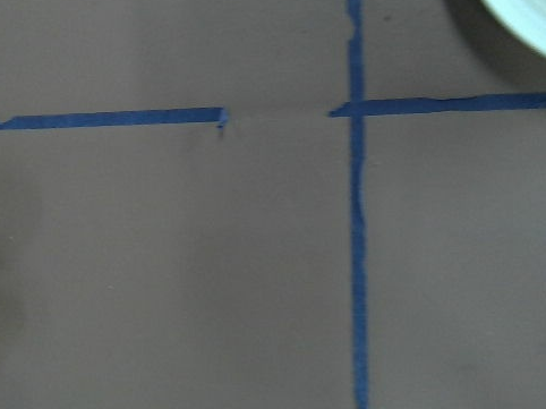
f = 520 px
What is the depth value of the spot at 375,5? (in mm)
347
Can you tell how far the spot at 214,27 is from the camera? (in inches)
14.4
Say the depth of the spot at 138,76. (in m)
0.378
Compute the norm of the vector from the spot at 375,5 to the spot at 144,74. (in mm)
167
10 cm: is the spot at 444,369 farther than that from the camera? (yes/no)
yes
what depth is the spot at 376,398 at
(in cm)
36.0
